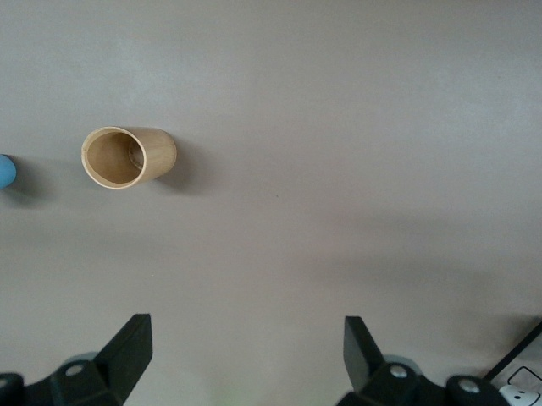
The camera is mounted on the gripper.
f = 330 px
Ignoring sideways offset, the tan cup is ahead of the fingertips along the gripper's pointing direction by 14 inches.
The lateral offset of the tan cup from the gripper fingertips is 8 inches left.
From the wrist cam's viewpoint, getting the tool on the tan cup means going up.
